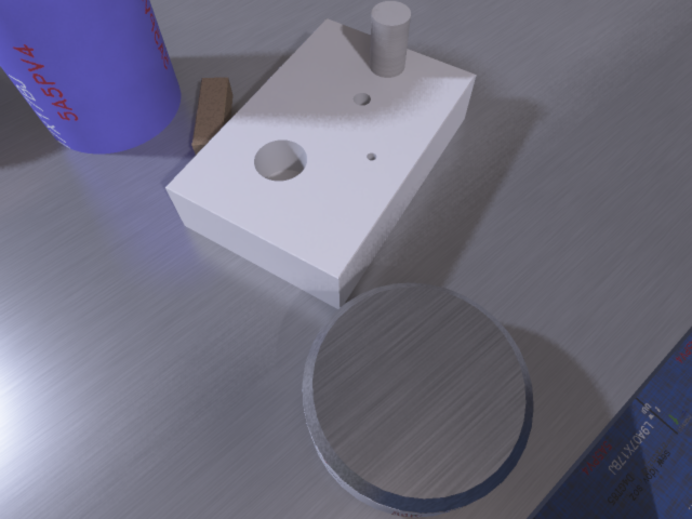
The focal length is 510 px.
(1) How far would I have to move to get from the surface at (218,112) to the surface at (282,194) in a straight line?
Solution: 3.2 inches.
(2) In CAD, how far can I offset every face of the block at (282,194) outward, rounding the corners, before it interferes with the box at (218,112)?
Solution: 0.3 inches.
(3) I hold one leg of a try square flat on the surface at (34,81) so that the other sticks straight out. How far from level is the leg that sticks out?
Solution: 1°.
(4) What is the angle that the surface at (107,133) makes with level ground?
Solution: 89°.
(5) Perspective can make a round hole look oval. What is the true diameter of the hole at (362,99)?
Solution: 0.4 inches.
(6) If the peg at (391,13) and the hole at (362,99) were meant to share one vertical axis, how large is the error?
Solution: 1.1 inches.
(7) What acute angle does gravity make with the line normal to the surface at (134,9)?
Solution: 89°.
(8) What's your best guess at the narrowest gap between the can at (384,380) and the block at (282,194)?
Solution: 0.4 inches.
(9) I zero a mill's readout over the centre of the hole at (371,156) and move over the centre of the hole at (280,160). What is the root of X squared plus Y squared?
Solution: 1.7 inches.
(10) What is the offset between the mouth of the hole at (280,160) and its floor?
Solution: 0.9 inches.
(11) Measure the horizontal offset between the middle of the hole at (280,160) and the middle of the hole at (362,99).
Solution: 2.2 inches.
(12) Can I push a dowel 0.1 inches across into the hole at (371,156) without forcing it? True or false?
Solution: True.
